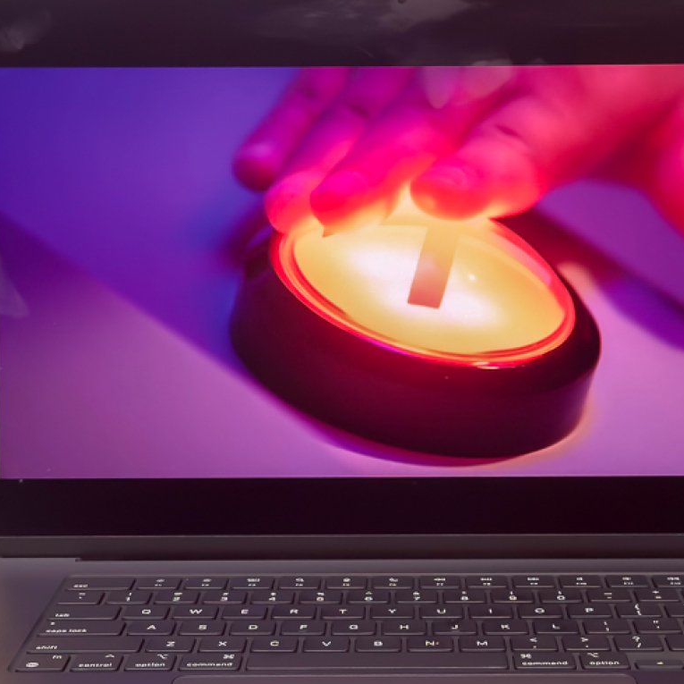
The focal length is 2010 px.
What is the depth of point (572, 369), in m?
0.889
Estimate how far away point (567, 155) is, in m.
0.886
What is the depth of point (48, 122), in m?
0.886
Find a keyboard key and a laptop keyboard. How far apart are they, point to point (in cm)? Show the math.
Keyboard key: at (377, 662), depth ≈ 76.2 cm
Laptop keyboard: at (408, 623), depth ≈ 79.5 cm
Gap in the image plane ≈ 1.6 cm
Depth gap = 79.5 - 76.2 = 3.3 cm
Straight-line distance = sqrt(gap in the image plane^2 + depth gap^2) = sqrt(1.6^2 + 3.3^2) = 3.7 cm
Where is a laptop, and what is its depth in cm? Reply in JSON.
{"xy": [401, 437], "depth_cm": 89.1}
